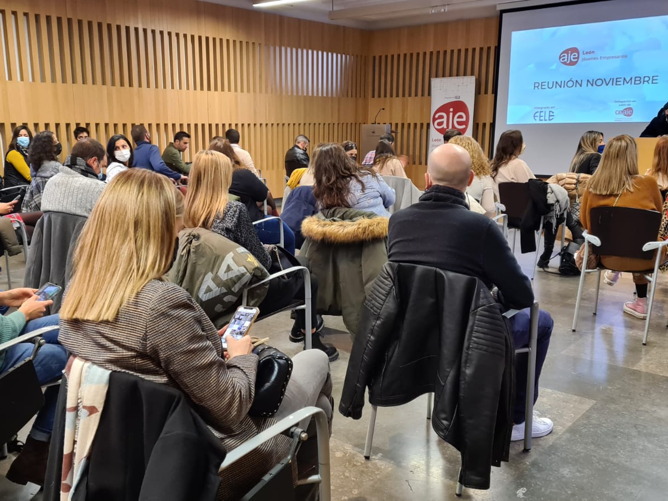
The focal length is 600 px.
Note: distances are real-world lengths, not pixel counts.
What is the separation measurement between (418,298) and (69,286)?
46.2 inches

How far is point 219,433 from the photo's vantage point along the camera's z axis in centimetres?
150

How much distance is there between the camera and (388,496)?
233 cm

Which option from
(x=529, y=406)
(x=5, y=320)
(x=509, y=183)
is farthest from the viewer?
(x=509, y=183)

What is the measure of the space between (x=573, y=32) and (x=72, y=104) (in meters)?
7.82

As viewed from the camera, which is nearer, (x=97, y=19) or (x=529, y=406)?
(x=529, y=406)

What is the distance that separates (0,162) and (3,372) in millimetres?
6609

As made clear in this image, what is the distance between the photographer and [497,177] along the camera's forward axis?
19.3 ft

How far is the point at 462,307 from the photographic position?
206 cm

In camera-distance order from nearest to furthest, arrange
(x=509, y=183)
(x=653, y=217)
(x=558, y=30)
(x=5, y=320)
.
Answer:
(x=5, y=320) → (x=653, y=217) → (x=509, y=183) → (x=558, y=30)

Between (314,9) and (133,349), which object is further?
(314,9)

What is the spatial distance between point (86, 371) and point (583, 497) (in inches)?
76.0

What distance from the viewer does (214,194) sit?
2863mm

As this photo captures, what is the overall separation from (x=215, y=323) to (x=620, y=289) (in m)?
3.96

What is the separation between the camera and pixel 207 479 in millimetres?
1268

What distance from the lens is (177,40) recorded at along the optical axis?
9295 mm

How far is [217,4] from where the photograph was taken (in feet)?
31.8

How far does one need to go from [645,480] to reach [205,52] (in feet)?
29.3

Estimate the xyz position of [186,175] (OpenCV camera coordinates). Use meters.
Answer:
(-1.99, -1.01, 7.97)

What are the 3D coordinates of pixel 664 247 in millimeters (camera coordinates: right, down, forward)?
(2220, -21, 4139)

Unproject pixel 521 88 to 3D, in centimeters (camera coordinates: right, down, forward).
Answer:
(327, -284, 1065)

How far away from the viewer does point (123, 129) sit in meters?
8.70

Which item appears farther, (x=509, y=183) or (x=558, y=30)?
(x=558, y=30)
